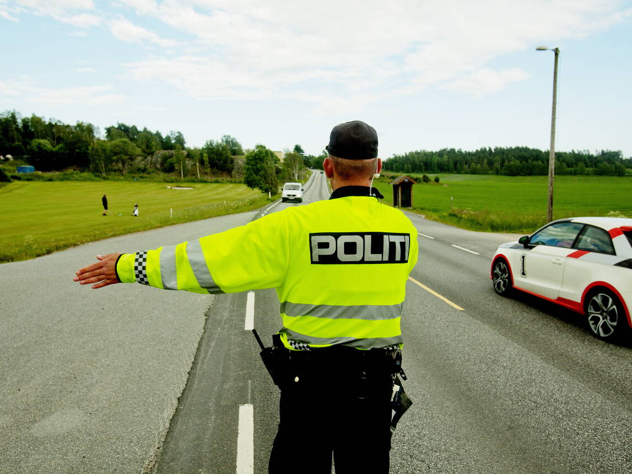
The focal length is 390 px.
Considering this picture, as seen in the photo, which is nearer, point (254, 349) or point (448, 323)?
point (254, 349)

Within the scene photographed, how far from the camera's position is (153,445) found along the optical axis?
3075mm

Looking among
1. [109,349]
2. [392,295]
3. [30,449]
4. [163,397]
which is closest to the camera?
[392,295]

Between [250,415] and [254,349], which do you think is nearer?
[250,415]

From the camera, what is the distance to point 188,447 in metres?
3.07

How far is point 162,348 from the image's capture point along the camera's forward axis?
5022 millimetres

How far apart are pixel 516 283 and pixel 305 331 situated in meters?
6.93

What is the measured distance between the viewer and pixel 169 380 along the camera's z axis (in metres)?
4.15

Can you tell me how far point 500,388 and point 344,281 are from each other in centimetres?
332

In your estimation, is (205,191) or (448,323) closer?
(448,323)

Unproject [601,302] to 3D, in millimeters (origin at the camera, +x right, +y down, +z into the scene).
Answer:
(4106, 944, 5643)

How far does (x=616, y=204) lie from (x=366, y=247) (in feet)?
175

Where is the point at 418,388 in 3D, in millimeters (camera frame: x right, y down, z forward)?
(1071, 1582, 4112)

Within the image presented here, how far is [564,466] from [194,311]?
5.51 meters

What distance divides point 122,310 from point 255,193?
60999 mm

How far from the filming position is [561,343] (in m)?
5.44

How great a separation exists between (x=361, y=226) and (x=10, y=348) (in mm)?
5462

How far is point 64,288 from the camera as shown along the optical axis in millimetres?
8269

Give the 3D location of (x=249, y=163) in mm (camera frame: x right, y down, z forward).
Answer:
(-9194, -10285, 54798)

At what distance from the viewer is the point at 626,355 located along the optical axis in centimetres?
504

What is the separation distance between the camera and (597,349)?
5.24 metres

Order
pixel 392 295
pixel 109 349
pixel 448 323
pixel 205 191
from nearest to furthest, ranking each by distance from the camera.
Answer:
pixel 392 295, pixel 109 349, pixel 448 323, pixel 205 191

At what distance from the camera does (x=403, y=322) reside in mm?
6266
